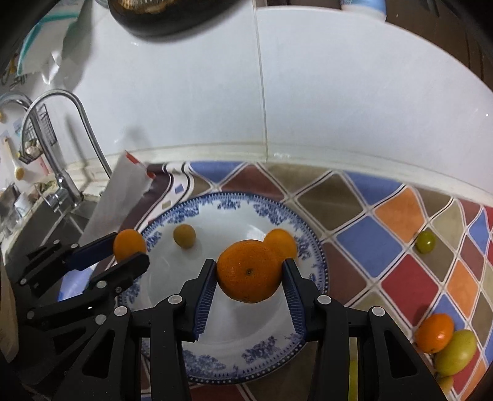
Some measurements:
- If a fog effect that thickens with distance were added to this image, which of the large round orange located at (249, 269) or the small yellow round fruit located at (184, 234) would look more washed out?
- the small yellow round fruit
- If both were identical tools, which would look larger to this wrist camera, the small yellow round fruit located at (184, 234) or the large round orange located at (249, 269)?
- the large round orange
